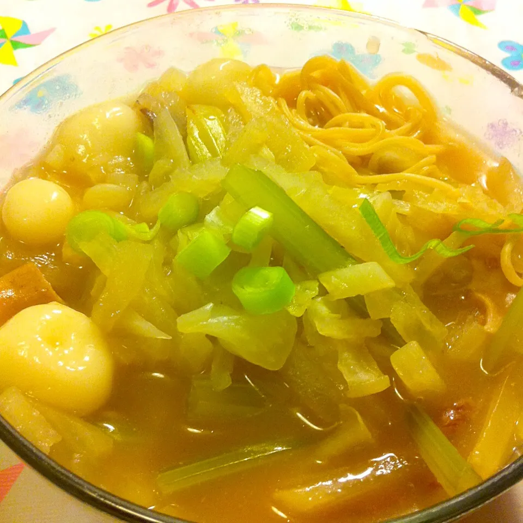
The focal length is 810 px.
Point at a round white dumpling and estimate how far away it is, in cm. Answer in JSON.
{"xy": [97, 137], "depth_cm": 31.6}
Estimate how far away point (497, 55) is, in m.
0.424
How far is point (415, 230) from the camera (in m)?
0.282
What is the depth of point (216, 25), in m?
0.365
